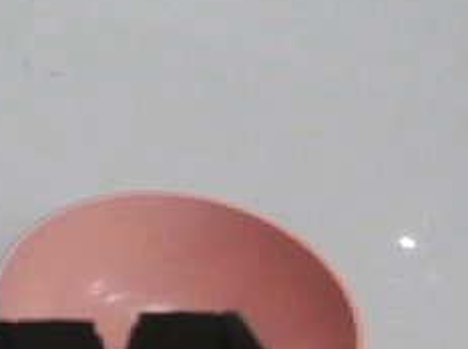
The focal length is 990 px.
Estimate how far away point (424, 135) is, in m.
0.573
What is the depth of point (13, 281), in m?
0.372
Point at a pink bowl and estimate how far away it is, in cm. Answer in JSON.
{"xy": [113, 257], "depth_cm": 40.9}
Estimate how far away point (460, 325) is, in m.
0.439
